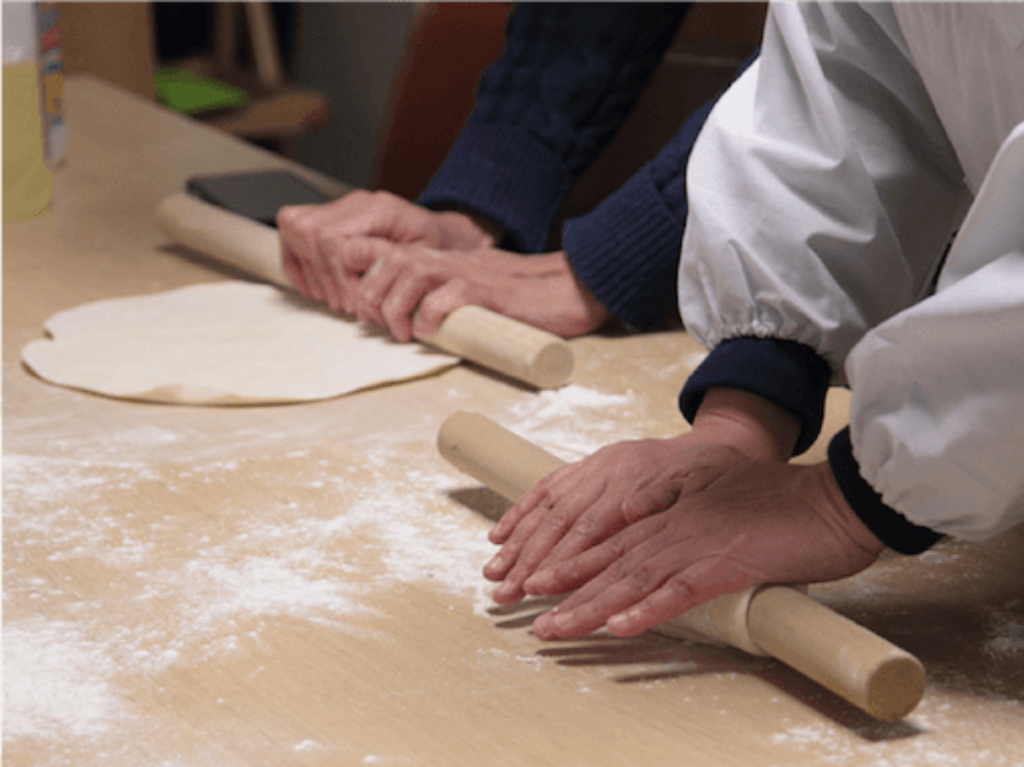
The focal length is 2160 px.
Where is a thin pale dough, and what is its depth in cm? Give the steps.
Location: (221, 351)
Opposite edges: (27, 347), (456, 359)
Apparent size = sqrt((456 - 27)**2 + (359 - 347)**2) = 429 px
True size ~ 31.9 cm
Depth = focal length * true size / apparent size = 2160 * 31.9 / 429 = 160.6 cm
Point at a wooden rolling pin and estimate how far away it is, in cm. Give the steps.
Location: (727, 614)
Opposite edges: (440, 428), (917, 703)
Apparent size = sqrt((917 - 440)**2 + (703 - 428)**2) = 551 px
True size ~ 29.5 cm
Depth = focal length * true size / apparent size = 2160 * 29.5 / 551 = 115.6 cm
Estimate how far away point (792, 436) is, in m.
1.342
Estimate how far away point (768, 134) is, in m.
1.325
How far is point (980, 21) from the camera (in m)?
1.200
